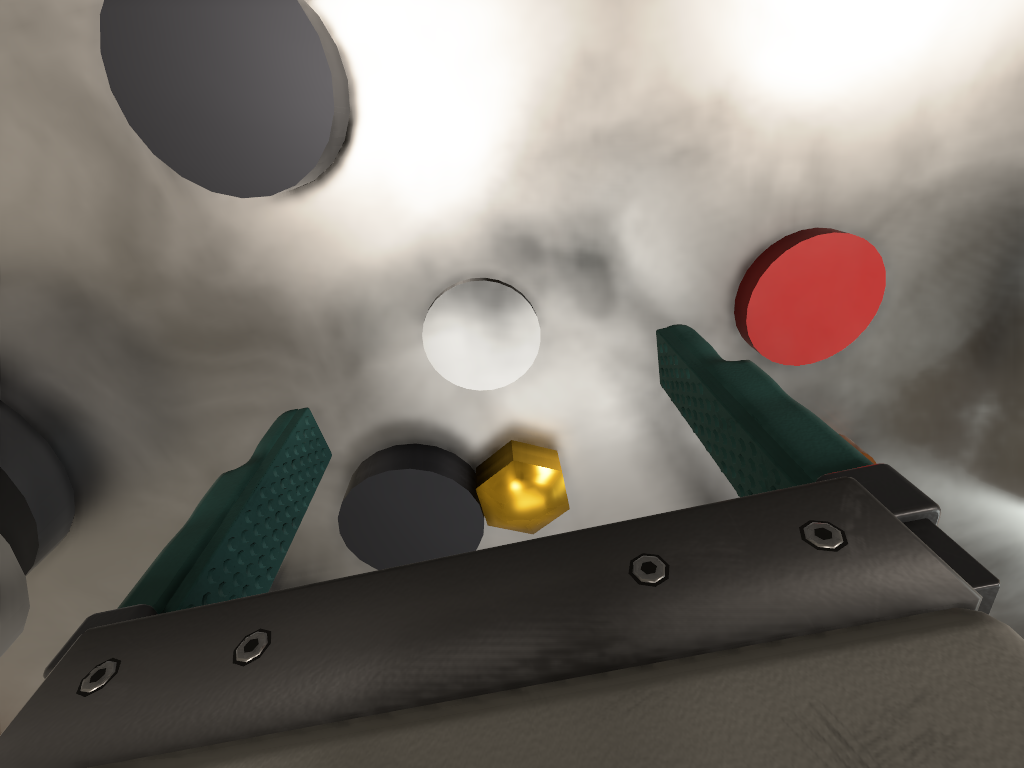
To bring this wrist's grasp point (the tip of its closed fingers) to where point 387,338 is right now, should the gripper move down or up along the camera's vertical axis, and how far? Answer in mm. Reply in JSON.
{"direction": "up", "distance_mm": 21}

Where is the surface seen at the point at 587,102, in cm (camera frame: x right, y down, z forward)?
(2.4, -9.1, 15.2)

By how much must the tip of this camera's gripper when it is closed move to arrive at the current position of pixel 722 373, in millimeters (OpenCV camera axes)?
(59, -6, -39)

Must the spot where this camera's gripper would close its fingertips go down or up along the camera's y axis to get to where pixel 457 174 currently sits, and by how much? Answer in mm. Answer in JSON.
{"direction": "up", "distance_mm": 74}

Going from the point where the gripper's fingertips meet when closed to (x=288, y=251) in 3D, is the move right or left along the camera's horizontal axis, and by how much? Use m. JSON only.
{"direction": "left", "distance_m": 0.071}

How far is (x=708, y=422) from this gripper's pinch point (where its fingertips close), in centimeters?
6.8

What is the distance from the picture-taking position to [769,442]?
91 mm

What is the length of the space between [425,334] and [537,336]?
4.3 cm

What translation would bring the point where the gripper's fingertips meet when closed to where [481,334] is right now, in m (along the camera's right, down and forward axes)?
(-0.004, -0.023, 0.031)

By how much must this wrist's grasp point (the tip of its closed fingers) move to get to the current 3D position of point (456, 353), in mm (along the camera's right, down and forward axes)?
(-14, -16, 34)

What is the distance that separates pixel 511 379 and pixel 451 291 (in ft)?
0.142

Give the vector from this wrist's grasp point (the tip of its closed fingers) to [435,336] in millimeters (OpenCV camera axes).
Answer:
(-21, -22, 30)

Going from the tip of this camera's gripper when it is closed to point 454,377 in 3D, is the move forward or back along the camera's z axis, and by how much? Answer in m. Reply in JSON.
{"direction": "forward", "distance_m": 0.039}

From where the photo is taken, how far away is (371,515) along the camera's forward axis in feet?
0.672

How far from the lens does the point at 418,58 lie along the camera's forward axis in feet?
0.473

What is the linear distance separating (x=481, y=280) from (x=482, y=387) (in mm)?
45

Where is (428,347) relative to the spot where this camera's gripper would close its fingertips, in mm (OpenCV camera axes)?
(-24, -18, 32)

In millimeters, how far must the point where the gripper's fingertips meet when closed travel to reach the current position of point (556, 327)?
51

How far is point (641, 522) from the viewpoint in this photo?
0.208ft

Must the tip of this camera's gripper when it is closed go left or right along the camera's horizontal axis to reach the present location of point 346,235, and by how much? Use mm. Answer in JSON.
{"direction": "left", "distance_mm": 50}
